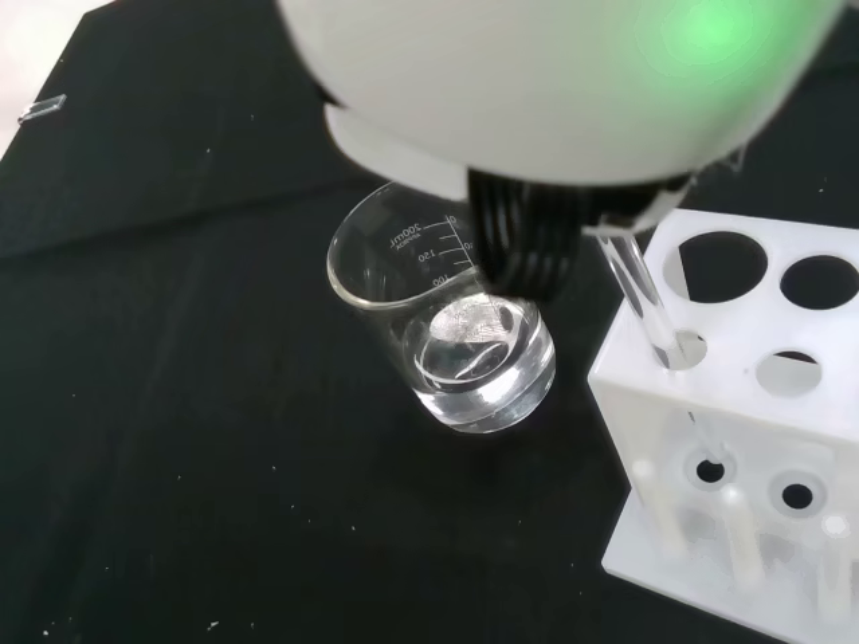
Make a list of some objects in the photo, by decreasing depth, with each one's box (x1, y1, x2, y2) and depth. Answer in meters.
- glass beaker: [327, 184, 556, 433]; 0.334 m
- white test tube rack: [589, 211, 859, 644]; 0.306 m

